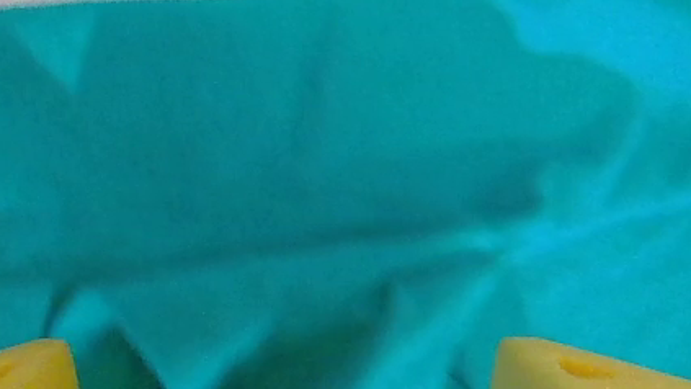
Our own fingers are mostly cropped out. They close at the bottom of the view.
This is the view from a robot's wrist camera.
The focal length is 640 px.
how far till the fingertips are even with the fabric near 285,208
About 5.9 centimetres along the axis.
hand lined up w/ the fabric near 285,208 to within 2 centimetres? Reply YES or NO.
YES
